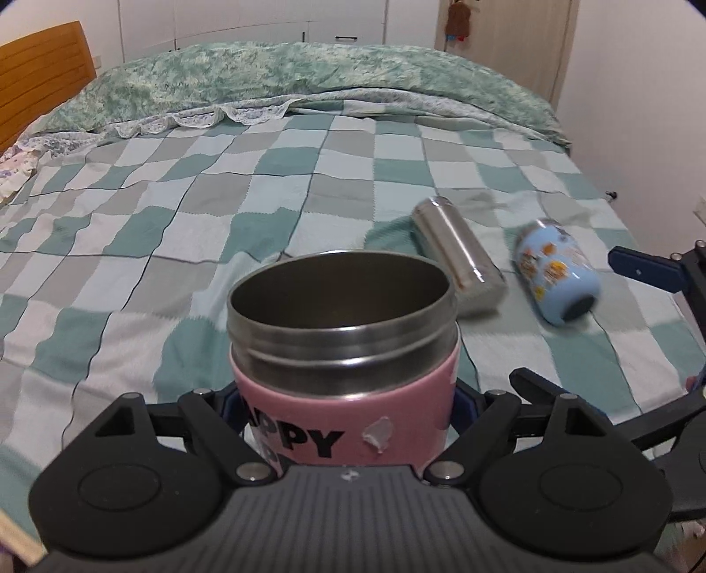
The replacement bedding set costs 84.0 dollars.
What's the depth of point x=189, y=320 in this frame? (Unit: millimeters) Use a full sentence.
From the look of it, point x=189, y=320 is 291mm from the camera.
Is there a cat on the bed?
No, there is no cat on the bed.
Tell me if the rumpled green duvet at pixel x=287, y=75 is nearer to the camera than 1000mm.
yes
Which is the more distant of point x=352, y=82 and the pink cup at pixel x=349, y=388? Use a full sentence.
Given point x=352, y=82 and the pink cup at pixel x=349, y=388, the farther one from the lens is point x=352, y=82.
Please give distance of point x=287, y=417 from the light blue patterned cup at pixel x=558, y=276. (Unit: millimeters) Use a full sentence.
The segment joining point x=287, y=417 and the light blue patterned cup at pixel x=558, y=276 has a length of 321mm.
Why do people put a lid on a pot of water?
A lid keeps the heat in, so the water boils faster.
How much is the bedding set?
The bedding set costs 84.0 dollars.
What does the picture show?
A black gripper holds a pink and steel cup over a bed with a checkered cover, where two more containers are lying.
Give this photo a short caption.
Gripper holding a cup above a bed
